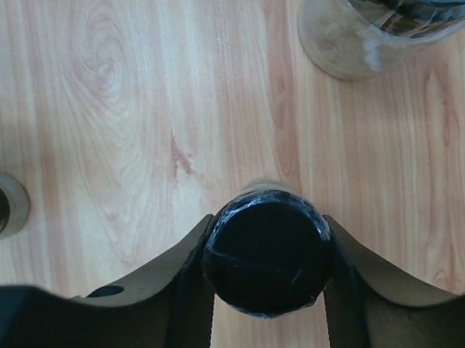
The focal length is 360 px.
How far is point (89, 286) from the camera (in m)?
0.214
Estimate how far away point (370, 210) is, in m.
0.220
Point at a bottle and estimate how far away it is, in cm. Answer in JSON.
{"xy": [5, 198], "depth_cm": 19.0}
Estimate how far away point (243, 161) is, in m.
0.212
